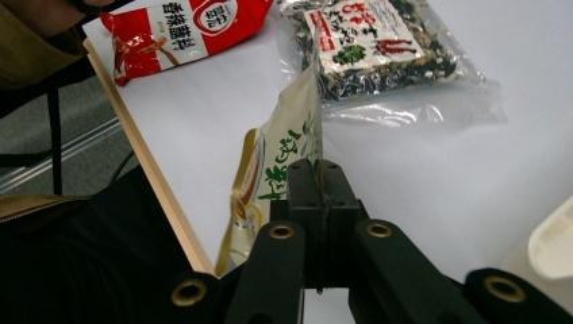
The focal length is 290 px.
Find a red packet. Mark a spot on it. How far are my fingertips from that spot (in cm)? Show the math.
Where the fingertips would meet: pixel (309, 184), depth ≈ 11.2 cm
Red packet: pixel (173, 33), depth ≈ 37.8 cm
Ahead = object depth - fingertip depth = 37.8 - 11.2 = 26.6 cm
Right of the fingertips ≈ -15.4 cm
Down from the fingertips ≈ -17.7 cm
Total distance = sqrt(ahead^2 + right^2 + down^2) = sqrt(26.6^2 + (-15.4)^2 + (-17.7)^2) = 35.5 cm
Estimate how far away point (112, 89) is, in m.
0.348
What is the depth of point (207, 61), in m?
0.346
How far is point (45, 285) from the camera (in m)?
0.270
